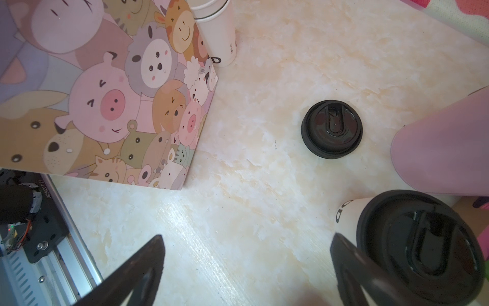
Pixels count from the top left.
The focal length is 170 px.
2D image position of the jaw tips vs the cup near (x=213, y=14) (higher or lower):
lower
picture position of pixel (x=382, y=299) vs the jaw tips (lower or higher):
lower
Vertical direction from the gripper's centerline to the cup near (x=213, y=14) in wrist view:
up
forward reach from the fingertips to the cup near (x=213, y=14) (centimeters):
21.2
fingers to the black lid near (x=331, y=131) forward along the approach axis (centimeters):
18.3
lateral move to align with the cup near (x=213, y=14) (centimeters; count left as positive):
+4.6
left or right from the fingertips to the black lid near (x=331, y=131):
right
